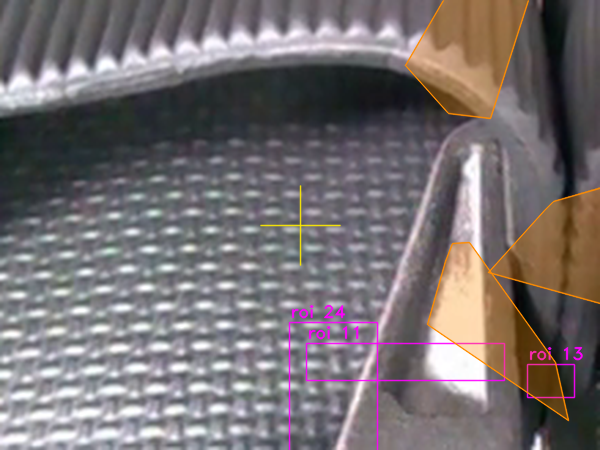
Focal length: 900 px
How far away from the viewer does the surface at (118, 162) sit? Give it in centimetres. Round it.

approximately 13cm

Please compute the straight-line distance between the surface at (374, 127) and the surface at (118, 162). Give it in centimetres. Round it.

approximately 4cm

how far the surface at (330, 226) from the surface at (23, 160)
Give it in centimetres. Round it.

approximately 4cm

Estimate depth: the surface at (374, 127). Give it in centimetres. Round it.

approximately 13cm

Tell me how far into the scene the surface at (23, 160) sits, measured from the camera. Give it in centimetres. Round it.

approximately 13cm

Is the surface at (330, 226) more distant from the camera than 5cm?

yes

